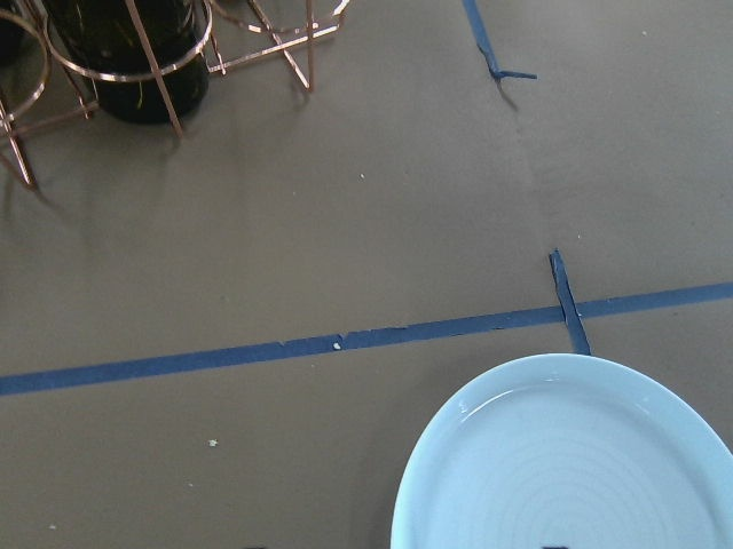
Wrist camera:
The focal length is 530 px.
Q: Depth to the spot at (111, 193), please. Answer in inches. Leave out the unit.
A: 11.9
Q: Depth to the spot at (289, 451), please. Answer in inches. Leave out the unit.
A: 10.3
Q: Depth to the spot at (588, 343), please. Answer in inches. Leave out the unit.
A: 11.8
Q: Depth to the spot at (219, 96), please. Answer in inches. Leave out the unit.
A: 13.3
